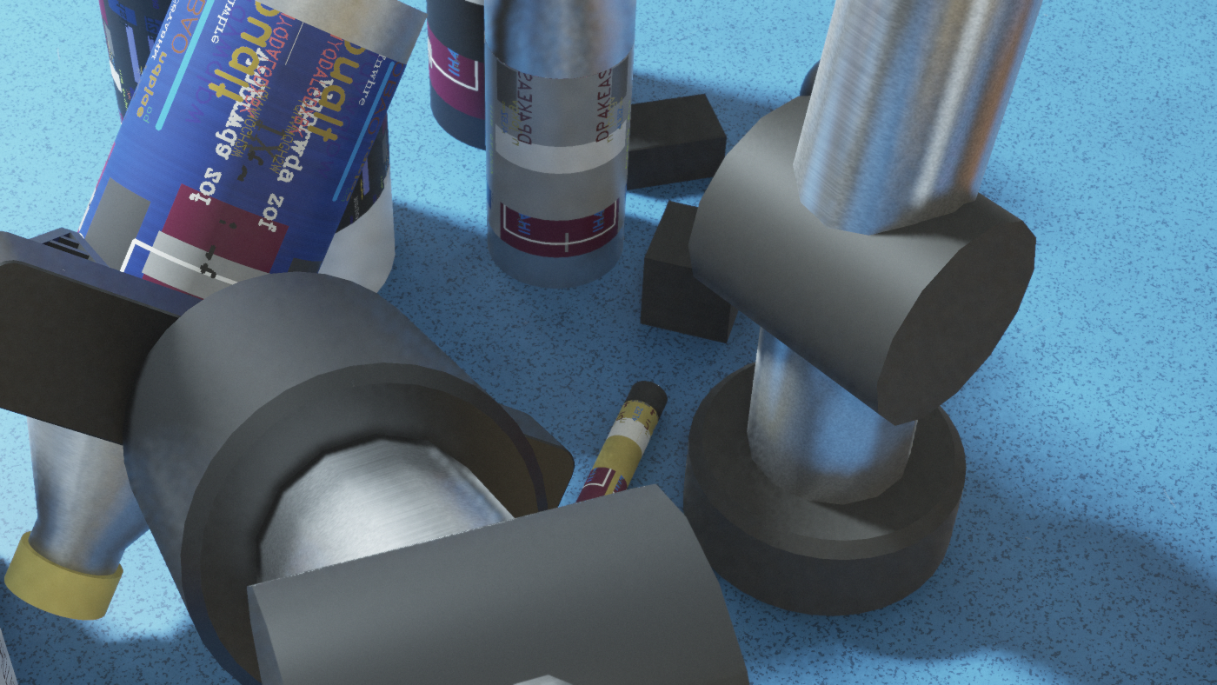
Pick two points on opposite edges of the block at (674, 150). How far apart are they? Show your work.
Physical size ≈ 3.2 cm
Edges: (667, 99), (679, 182)
Size in pixels = √((679 - 667)² + (182 - 99)²) = 84 px
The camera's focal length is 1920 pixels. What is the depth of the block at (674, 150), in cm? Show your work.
Depth = focal length · physical size / size in pixels = 1920 · 3.2 / 84 = 73.1 cm
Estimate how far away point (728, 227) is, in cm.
52.0
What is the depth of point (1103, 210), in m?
0.721
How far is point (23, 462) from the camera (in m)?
0.614
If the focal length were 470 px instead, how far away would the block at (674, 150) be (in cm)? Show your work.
Depth = focal length · physical size / size in pixels = 470 · 3.2 / 84 = 17.9 cm
